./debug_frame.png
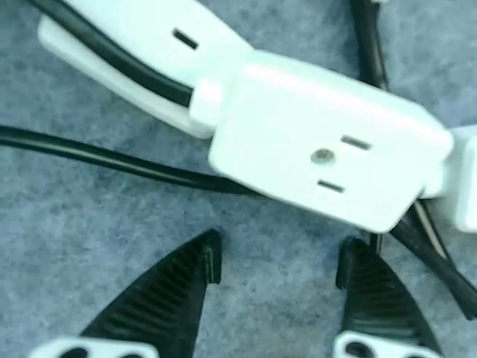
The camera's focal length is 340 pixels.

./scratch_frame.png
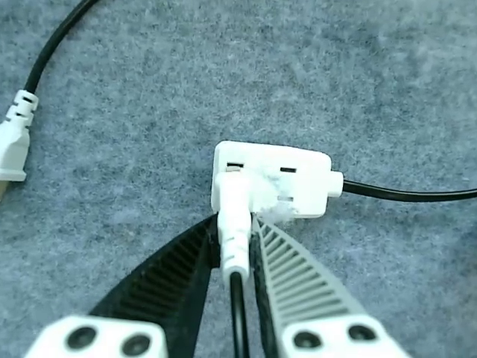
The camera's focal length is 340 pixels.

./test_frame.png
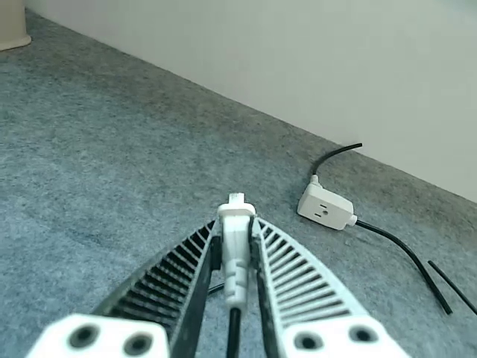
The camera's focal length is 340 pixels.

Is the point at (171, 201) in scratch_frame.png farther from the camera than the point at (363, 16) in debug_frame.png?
Yes
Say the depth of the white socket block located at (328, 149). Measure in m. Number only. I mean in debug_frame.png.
0.087
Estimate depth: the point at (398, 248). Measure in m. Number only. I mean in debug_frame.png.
0.131
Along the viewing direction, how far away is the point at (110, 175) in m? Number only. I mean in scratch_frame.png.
0.153
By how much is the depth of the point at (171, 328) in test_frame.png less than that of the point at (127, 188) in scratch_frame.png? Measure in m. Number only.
0.073
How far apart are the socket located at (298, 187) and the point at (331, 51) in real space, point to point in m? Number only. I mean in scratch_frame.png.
0.069
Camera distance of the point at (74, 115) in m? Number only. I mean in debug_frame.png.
0.130
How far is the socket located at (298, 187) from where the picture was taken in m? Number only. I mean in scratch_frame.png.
0.141
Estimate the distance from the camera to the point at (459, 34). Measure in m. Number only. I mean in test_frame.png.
0.359
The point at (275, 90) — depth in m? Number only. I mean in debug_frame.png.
0.081
